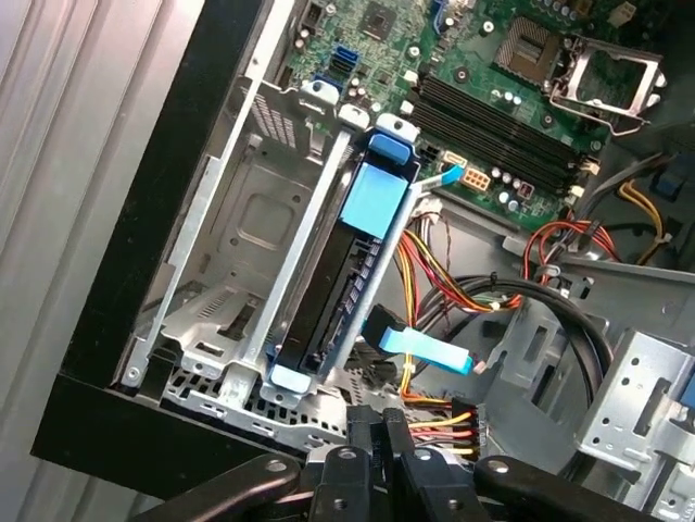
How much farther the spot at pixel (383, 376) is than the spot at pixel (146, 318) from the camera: five inches.
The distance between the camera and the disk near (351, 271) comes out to seven inches.
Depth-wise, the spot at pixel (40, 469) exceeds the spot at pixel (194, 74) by seven inches.
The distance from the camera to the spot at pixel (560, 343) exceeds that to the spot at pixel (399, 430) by nine inches.
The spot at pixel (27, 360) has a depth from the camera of thirteen inches.
